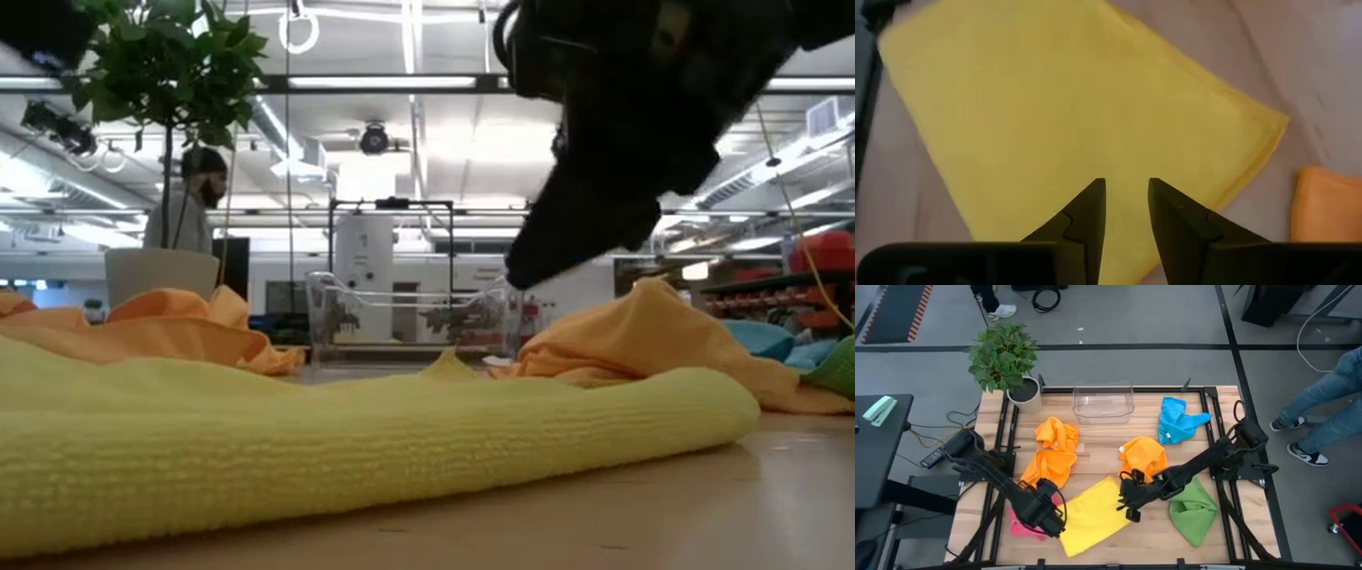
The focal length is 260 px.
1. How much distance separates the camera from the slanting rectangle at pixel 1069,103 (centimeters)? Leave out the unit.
20.5
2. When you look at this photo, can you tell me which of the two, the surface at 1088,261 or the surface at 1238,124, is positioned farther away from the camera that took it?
surface at 1238,124
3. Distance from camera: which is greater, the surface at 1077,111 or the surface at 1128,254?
surface at 1077,111
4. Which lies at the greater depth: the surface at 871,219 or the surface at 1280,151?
surface at 871,219
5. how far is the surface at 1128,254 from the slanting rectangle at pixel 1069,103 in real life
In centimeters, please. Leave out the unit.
11.9
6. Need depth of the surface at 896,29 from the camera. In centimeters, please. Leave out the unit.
27.6
